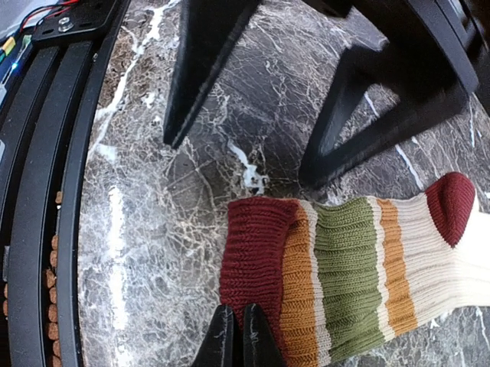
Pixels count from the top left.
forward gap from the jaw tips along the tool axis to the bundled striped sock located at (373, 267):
0.021m
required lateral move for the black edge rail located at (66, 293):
left
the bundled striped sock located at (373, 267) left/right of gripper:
right
